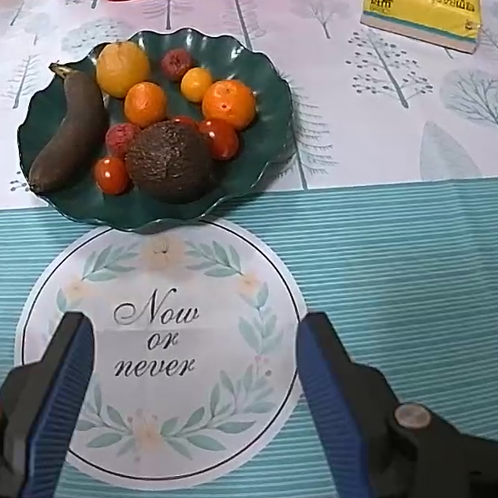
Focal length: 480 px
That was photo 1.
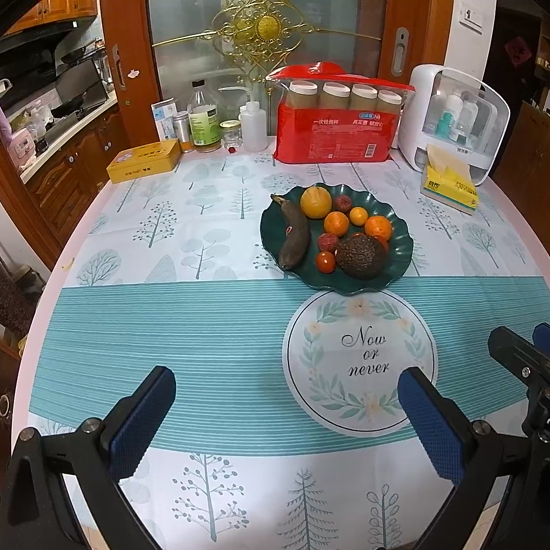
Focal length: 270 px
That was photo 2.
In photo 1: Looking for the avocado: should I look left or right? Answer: Left
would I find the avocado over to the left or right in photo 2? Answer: Right
